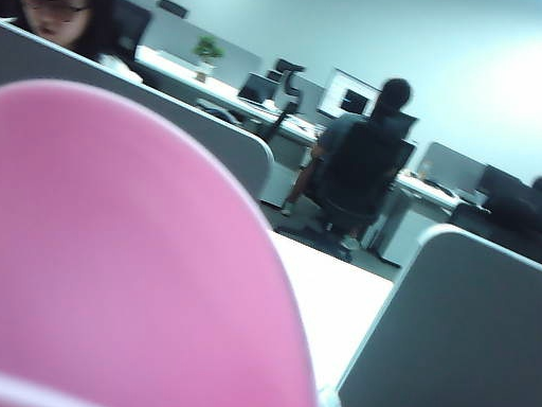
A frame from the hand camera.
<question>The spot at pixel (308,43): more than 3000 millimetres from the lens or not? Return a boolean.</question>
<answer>True</answer>
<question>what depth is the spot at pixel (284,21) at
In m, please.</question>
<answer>It's roughly 4.781 metres from the lens.</answer>
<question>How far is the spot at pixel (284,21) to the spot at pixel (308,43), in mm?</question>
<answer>Roughly 334 millimetres.</answer>
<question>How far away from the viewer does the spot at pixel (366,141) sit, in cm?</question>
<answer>About 304.8 centimetres from the camera.</answer>
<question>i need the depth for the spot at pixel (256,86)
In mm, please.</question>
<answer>It's roughly 3674 millimetres from the lens.</answer>
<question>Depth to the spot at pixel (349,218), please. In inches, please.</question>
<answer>Its depth is about 126.1 inches.</answer>
